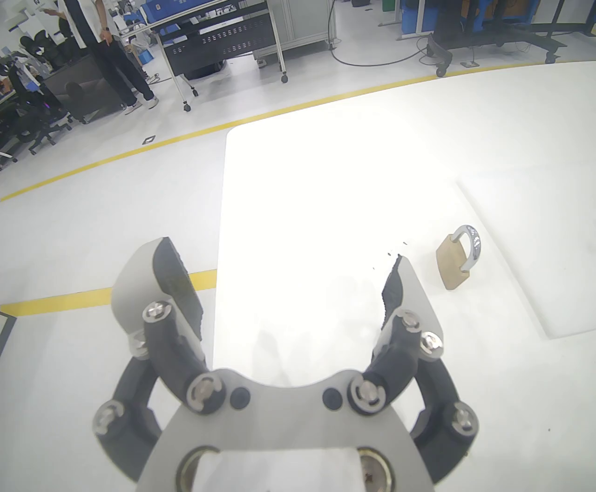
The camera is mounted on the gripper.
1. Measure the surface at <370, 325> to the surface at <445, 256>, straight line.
10.0 cm
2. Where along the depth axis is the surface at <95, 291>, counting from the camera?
125.9 cm
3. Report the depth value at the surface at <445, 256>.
21.4 cm
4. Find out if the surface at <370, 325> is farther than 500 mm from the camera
No
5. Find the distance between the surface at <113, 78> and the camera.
248.8 cm
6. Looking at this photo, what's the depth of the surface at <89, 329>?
112.5 cm
